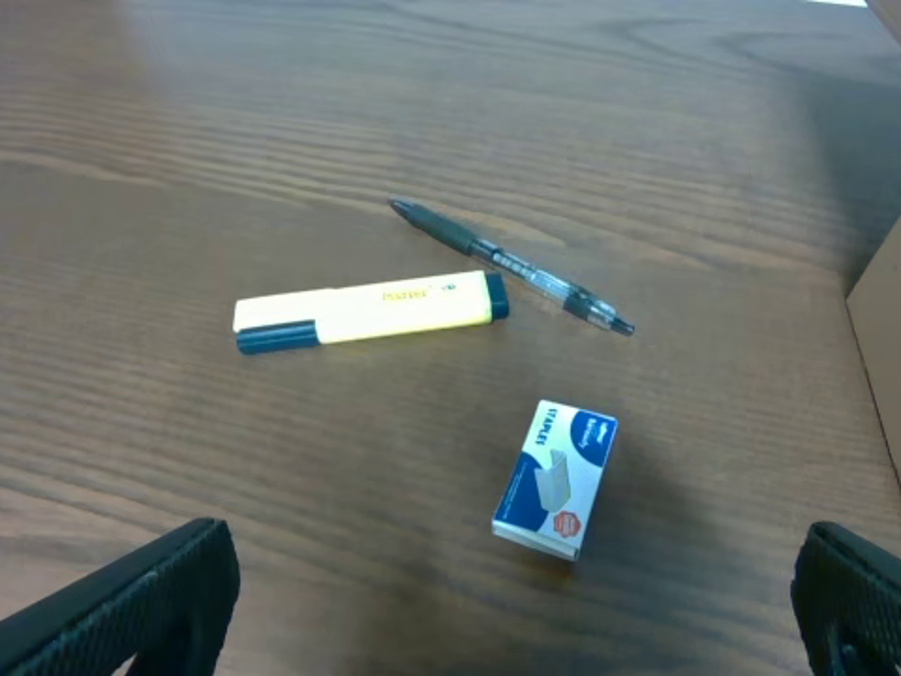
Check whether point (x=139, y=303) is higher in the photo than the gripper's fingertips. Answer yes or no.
Yes.
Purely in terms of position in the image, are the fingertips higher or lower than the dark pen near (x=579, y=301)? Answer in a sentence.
In the image, the fingertips appear lower than the dark pen near (x=579, y=301).
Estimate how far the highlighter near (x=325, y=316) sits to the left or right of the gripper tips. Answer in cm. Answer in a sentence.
Lining my fingers up with the highlighter near (x=325, y=316) takes a sideways move of 7.8 centimeters to the left.
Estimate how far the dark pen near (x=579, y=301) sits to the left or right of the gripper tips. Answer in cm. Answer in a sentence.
Lining my fingers up with the dark pen near (x=579, y=301) takes a sideways move of 3.1 centimeters to the right.
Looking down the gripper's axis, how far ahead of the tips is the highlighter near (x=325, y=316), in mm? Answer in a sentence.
For the fingertips to be even with the highlighter near (x=325, y=316), the arm must advance 165 millimeters.
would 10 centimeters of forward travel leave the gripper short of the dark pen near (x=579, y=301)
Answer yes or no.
yes
